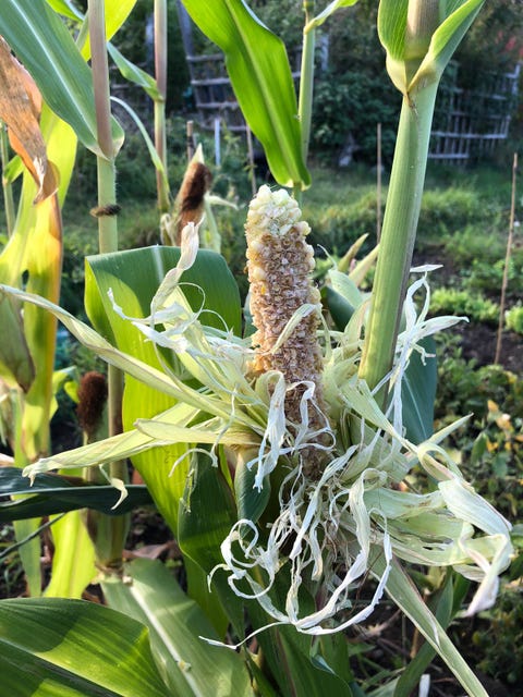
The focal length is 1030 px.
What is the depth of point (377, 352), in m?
0.65
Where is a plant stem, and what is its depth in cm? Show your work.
Pixel: (397, 236)
Edge pixels: (379, 400), (423, 88)
Apparent size = sqrt((423 - 379)^2 + (400 - 88)^2) = 315 px
Real size: about 19.4 cm
Distance = focal length * real size / apparent size = 1030 * 19.4 / 315 = 63.4 cm
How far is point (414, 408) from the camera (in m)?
0.79
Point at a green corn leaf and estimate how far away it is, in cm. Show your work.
Pixel: (136, 303)
Edge pixels: (154, 248), (173, 532)
Apparent size = sqrt((173 - 154)^2 + (532 - 248)^2) = 285 px
Real size: about 21.0 cm
Distance = focal length * real size / apparent size = 1030 * 21.0 / 285 = 75.9 cm
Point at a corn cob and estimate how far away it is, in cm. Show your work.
Pixel: (280, 305)
Edge pixels: (265, 185), (311, 475)
Apparent size = sqrt((311 - 265)^2 + (475 - 185)^2) = 294 px
Real size: about 18.3 cm
Distance = focal length * real size / apparent size = 1030 * 18.3 / 294 = 64.1 cm
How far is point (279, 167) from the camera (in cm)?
87.9
